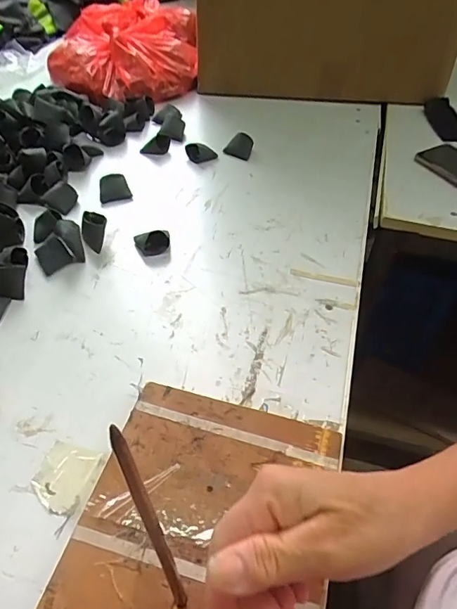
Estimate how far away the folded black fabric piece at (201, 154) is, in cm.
70.4
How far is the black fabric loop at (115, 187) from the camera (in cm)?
63.4
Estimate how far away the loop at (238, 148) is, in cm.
71.1
